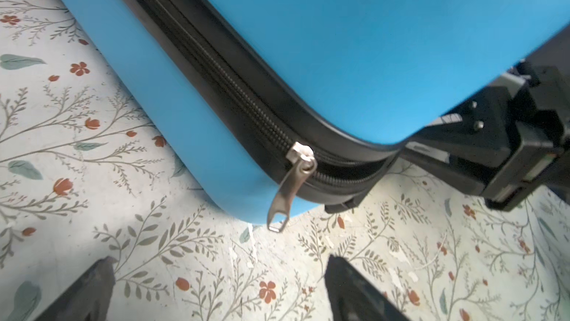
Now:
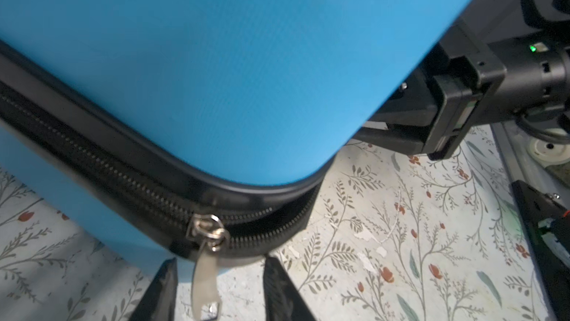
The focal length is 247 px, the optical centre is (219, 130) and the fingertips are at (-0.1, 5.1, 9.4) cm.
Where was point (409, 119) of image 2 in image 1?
[477, 156]
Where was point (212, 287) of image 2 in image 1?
[286, 208]
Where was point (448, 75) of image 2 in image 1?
[531, 124]
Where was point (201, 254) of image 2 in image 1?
[291, 173]
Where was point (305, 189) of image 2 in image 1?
[379, 156]
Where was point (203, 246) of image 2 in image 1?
[295, 166]
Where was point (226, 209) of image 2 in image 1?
[319, 147]
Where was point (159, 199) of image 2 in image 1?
[270, 122]
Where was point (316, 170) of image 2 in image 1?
[393, 143]
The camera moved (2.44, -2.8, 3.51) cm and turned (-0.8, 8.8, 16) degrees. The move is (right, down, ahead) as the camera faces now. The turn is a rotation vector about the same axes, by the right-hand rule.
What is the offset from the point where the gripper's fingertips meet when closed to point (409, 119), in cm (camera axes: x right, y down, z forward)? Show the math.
Match in image 1: (477, 156)
Lens distortion: small, but non-square pixels can throw off triangulation
Depth by eye ≈ 17.8 cm
Right of the camera = (x - centre x) * depth / focal length = (409 - 219) * 17.8 / 247 = 13.7 cm
Down from the camera = (y - centre y) * depth / focal length = (119 - 130) * 17.8 / 247 = -0.8 cm
Offset = (right, down, depth) - fingertips = (13.7, -0.8, 17.8) - (-0.1, 5.1, 9.4) = (13.8, -5.9, 8.4) cm
If I closed now, would that point be between the fingertips? no
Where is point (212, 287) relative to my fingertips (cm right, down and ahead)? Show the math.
Match in image 1: (286, 208)
Lens distortion: small
With the camera's turn undone = (286, 208) rotated by (0.8, -8.8, -16) degrees = (264, 186)
Shift in y = 186 - 287 = -101 px
Pixels from centre = 186 - 130 = 56 px
Depth = (focal length * move down - pixels from centre * move ahead) / shift = (247 * (-2.8) - 56 * 3.51) / (-101) = (-691.6 - 196.56) / (-101) = -888.16 / (-101) = 8.8 cm
Right of the camera ≈ -0.2 cm
Down from the camera ≈ 5.2 cm
Offset = (right, down, depth) - fingertips = (-0.2, 5.2, 8.8) - (-0.1, 5.1, 9.4) = (-0.1, 0.1, -0.6) cm
If I closed now, would that point be between the fingertips? yes
